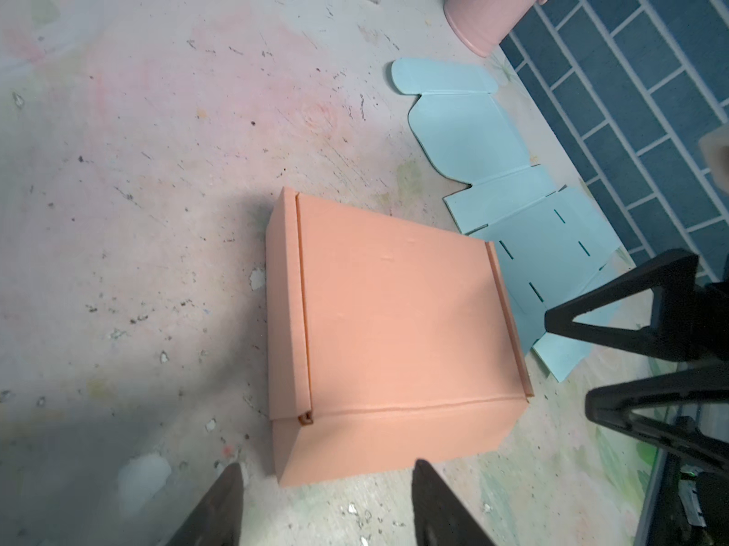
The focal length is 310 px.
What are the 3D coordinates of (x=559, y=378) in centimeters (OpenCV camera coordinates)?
(16.5, 8.6, 28.1)

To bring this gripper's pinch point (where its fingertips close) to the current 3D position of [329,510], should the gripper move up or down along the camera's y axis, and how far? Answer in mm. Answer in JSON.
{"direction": "down", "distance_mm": 52}

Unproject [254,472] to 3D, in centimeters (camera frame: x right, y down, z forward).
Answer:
(-5.2, 8.7, 13.1)

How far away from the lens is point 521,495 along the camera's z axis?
0.721ft

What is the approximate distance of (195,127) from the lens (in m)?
0.184

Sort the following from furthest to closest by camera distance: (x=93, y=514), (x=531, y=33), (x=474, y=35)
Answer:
(x=531, y=33), (x=474, y=35), (x=93, y=514)

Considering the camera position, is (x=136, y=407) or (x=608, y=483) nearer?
(x=136, y=407)

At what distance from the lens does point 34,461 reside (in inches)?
3.67

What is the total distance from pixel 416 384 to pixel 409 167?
20.1 centimetres

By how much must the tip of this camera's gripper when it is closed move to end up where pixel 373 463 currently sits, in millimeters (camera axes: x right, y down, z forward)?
(17, 27, 53)

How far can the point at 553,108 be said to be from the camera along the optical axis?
0.592 metres

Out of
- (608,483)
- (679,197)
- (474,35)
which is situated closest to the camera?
(608,483)

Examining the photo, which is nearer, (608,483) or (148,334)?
(148,334)

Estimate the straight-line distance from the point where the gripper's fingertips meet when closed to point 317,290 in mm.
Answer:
70

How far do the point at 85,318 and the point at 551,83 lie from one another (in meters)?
0.704

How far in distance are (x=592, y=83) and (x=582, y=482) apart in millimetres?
546

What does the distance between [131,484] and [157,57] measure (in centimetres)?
22.5

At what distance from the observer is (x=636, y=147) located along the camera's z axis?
0.539 metres

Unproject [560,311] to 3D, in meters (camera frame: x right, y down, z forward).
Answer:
(0.130, 0.026, 0.225)

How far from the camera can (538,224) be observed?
0.381m

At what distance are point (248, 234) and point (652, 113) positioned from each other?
61.5 cm

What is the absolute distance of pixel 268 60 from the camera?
0.796 feet

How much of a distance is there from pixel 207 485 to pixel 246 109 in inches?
8.42

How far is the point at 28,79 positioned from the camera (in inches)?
5.59

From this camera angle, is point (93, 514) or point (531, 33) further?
point (531, 33)

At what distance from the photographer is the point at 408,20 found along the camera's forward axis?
15.90 inches

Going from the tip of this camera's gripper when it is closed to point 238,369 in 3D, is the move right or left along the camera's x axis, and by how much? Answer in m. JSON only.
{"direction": "left", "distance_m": 0.051}
